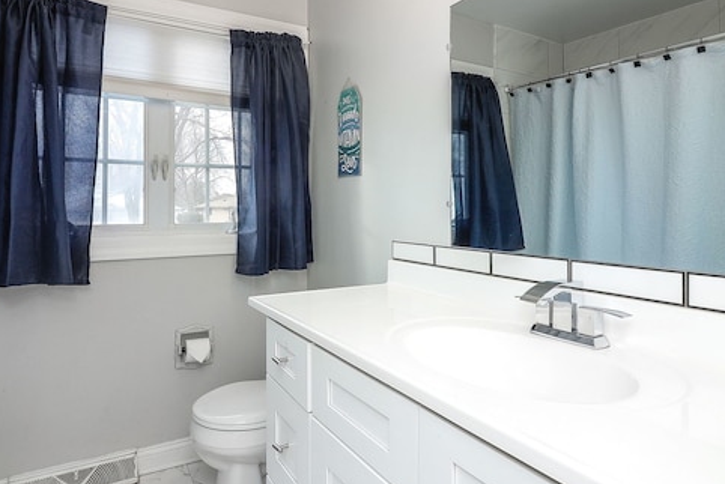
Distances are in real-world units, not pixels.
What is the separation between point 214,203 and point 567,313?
1.61 metres

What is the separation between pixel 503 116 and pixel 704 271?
2.03ft

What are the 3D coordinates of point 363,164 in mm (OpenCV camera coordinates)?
(-2, -324, 1777)

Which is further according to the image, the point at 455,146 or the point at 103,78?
the point at 103,78

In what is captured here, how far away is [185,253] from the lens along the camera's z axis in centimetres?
193

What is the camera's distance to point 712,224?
828mm

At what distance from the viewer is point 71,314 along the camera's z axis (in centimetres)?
174

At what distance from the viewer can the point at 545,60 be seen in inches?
43.5

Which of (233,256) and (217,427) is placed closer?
(217,427)

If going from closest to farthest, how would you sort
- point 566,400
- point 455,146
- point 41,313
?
point 566,400, point 455,146, point 41,313

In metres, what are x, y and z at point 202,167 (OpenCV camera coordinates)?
(-0.76, -0.35, 1.97)

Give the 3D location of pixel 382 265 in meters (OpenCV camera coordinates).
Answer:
(0.07, 0.09, 1.70)

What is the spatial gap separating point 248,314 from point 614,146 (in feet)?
5.52

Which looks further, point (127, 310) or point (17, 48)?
point (127, 310)

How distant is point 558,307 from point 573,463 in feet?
1.70

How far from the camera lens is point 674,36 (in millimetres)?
867

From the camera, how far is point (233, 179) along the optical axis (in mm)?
2026

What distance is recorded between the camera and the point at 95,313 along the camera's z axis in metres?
1.79

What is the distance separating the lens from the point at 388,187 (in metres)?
1.64

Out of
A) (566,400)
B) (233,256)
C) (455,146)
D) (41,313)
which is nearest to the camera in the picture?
(566,400)

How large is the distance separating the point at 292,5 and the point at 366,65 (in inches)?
29.2

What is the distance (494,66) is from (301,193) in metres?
1.08

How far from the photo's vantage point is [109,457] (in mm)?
1829
